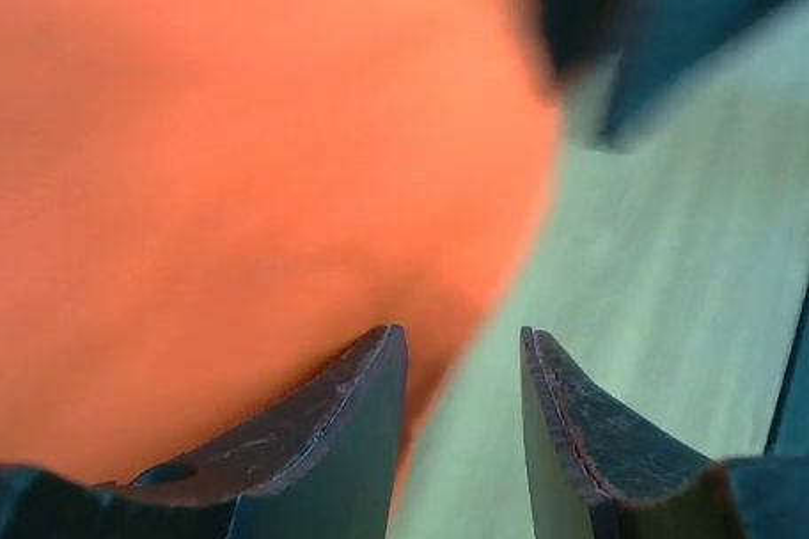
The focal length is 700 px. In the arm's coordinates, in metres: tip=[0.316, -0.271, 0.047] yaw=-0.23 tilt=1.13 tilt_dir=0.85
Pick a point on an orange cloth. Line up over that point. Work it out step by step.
Orange cloth: at (236, 123)
Going straight down, the gripper lands at: (383, 335)
Gap right in the image ~ -0.039 m
Gap up in the image ~ 0.045 m
Image right, in the arm's axes = (cos(yaw), sin(yaw)) = (cos(-0.23), sin(-0.23)) = (0.974, -0.228)
Image up, in the arm's axes = (-sin(yaw), cos(yaw)) = (0.228, 0.974)
Move = gap right * image right + gap up * image up = -0.039 * (0.974, -0.228) + 0.045 * (0.228, 0.974) = (-0.028, 0.053) m
Goal = tip + move = (0.316, -0.271) + (-0.028, 0.053) = (0.288, -0.218) m
Length of the move = sqrt((-0.028)**2 + 0.053**2) = 0.060 m
Already lined up (within 0.02 m)? 0.060 >= 0.02, so no
